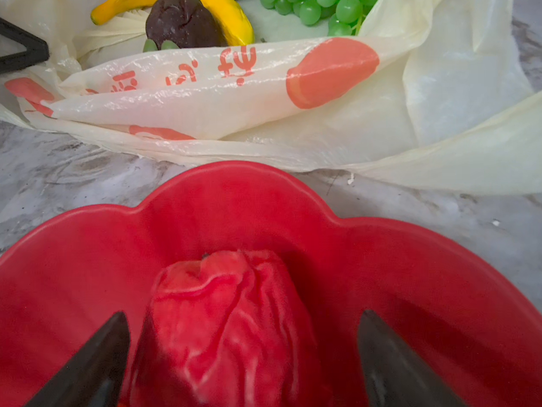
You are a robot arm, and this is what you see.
The lateral and vertical move bringing the gripper in line with the red fruit at (222,298) is 0.7 cm to the left and 1.3 cm up.
The off-center distance of the bag at (439,39) from the gripper centerline is 9.2 cm to the right.
Per the wrist feed, pointing the jaws at the bag at (439,39) needs a move up.
